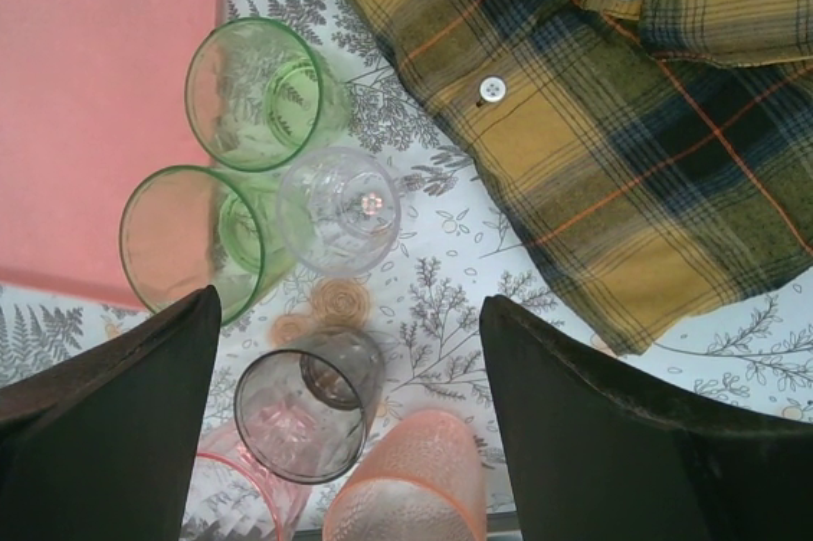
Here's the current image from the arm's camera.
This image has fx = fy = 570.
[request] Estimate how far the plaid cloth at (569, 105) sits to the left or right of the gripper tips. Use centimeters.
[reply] right 10.3 cm
